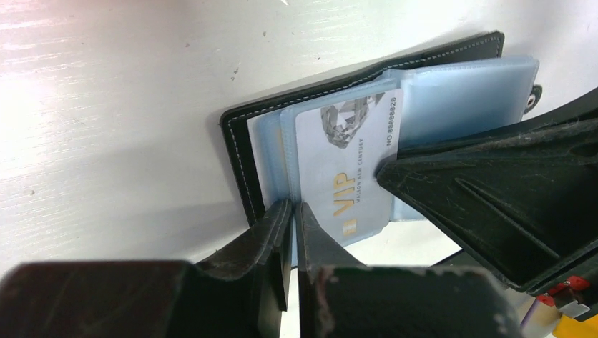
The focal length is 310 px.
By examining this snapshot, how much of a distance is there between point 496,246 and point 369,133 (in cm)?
7.7

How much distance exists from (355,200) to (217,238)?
7.3 cm

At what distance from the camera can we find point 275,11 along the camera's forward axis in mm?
114

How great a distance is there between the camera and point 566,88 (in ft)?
0.789

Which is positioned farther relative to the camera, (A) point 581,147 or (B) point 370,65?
(B) point 370,65

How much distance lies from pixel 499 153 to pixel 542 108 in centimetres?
15.7

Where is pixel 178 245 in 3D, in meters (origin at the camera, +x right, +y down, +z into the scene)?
(-0.054, 0.035, 0.140)

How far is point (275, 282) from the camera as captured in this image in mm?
90

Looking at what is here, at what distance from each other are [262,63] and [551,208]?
0.129 metres

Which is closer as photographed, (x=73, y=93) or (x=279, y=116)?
(x=73, y=93)

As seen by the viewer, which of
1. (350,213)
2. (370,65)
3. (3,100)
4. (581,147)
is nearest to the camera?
(3,100)

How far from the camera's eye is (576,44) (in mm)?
219

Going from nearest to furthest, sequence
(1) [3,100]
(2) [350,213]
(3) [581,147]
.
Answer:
(1) [3,100]
(3) [581,147]
(2) [350,213]

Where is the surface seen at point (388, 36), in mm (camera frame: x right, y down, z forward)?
(41, -60, 141)

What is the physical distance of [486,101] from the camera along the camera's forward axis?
0.505 feet

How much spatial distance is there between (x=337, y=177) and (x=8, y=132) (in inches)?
4.81

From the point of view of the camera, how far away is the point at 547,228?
126 millimetres

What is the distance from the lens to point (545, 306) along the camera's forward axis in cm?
54.7

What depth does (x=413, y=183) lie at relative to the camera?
0.149 m

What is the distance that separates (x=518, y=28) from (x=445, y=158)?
0.360 feet

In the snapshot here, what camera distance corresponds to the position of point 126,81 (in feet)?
0.334

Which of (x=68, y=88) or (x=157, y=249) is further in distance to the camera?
(x=157, y=249)

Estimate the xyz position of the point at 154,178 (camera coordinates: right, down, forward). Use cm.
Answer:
(-5.6, 0.4, 12.1)
